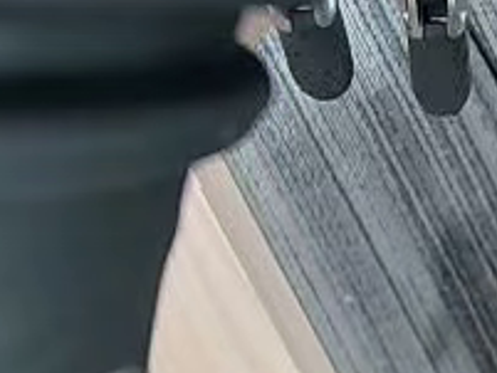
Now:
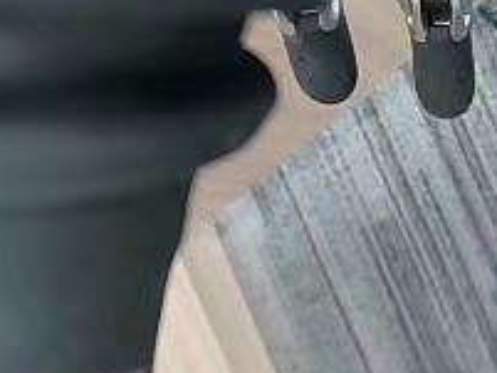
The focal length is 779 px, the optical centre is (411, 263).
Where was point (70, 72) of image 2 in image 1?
on the gripper
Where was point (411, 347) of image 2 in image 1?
[418, 222]
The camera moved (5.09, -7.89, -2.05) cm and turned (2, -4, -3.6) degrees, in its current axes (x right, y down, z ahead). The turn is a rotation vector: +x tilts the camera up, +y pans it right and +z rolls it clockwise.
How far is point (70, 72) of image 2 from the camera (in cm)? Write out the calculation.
Same point in image 1: it moves with the camera, so can't triangulate
Estimated depth ≈ 4.9 cm
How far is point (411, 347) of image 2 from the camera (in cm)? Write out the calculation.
Same point in image 1: (418, 222)
Lens distortion: small
Corrected for the turn = (418, 222) rotated by (-2, 4, 3.6) degrees = (474, 251)
Disparity in y = 251 - 347 = -96 px
Pixels from centre = 251 - 263 = -12 px
Depth = (focal length × move down - pixels from centre × move ahead) / disparity = (779 × (-7.89) - (-12) × (-2.05)) / (-96) = (-6146.31 - 24.6) / (-96) = -6170.91 / (-96) = 64.3 cm
